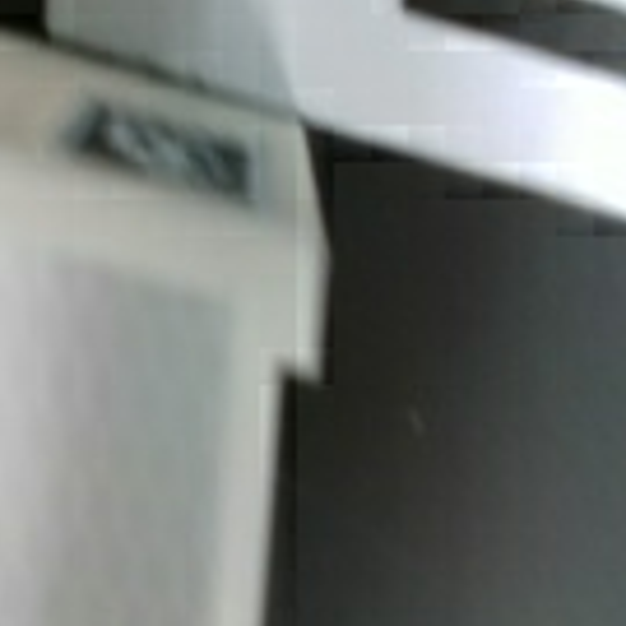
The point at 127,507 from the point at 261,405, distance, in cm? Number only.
5.5
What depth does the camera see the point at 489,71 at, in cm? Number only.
11.6
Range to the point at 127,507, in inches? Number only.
4.8
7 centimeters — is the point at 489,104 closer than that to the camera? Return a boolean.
False
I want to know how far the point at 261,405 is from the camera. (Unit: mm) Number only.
77
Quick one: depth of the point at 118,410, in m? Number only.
0.120
